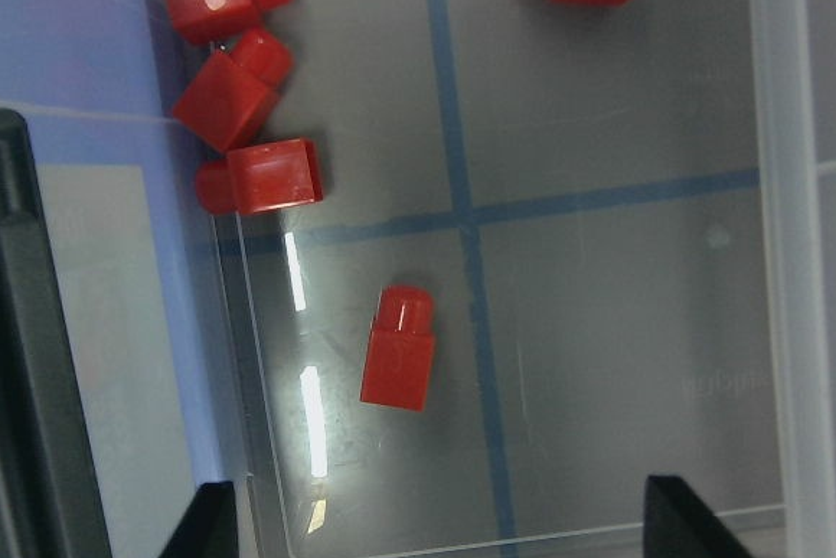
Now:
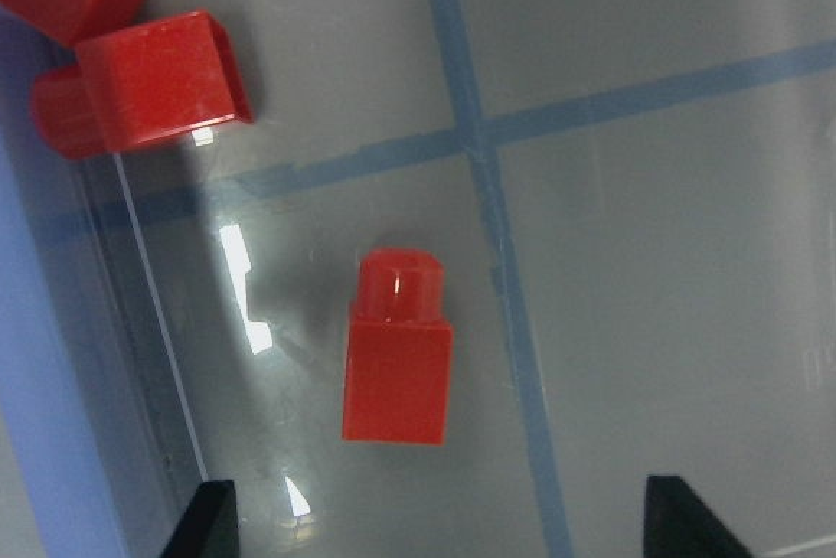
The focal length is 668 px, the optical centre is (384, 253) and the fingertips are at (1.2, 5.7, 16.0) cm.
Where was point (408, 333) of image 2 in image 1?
[407, 340]
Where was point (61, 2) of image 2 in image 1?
[222, 128]
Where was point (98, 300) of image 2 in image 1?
[216, 299]
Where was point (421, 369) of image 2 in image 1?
[414, 363]
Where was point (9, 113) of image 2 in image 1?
[182, 187]
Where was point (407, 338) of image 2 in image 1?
[406, 343]
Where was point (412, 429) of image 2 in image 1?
[405, 400]
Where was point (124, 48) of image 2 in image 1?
[254, 157]
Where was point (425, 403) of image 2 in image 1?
[415, 384]
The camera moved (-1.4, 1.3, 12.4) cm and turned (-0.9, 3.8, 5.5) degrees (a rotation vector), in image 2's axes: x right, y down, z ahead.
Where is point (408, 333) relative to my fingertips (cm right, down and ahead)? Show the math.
Same point in image 1: (407, 340)
Lens distortion: small
With the camera's turn undone = (407, 340) rotated by (0.9, -3.8, -5.5) degrees = (370, 329)
Disparity in x = 370 - 408 = -38 px
Pixels from centre = 370 - 384 = -14 px
Depth = (focal length * move right - pixels from centre * move ahead) / disparity = (668 * (-1.4) - (-14) * 12.4) / (-38) = (-935.2 - (-173.6)) / (-38) = -761.6 / (-38) = 20.0 cm
Right of the camera = (x - centre x) * depth / focal length = (408 - 384) * 20.0 / 668 = 0.7 cm
Down from the camera = (y - centre y) * depth / focal length = (333 - 253) * 20.0 / 668 = 2.4 cm
Offset = (right, down, depth) - fingertips = (0.7, 2.4, 20.0) - (1.2, 5.7, 16.0) = (-0.5, -3.3, 4.0) cm
Between the fingers? no
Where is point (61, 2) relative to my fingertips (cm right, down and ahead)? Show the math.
Same point in image 1: (222, 128)
Lens distortion: small
With the camera's turn undone = (222, 128) rotated by (0.9, -3.8, -5.5) degrees = (162, 133)
Disparity in y = 133 - 2 = 131 px
Pixels from centre = 133 - 253 = -120 px
Depth = (focal length * move down - pixels from centre * move ahead) / disparity = (668 * 1.3 - (-120) * 12.4) / 131 = (868.4 - (-1488)) / 131 = 2356.4 / 131 = 18.0 cm
Right of the camera = (x - centre x) * depth / focal length = (61 - 384) * 18.0 / 668 = -8.7 cm
Down from the camera = (y - centre y) * depth / focal length = (2 - 253) * 18.0 / 668 = -6.8 cm
Offset = (right, down, depth) - fingertips = (-8.7, -6.8, 18.0) - (1.2, 5.7, 16.0) = (-9.9, -12.5, 2.0) cm
Between the fingers? no
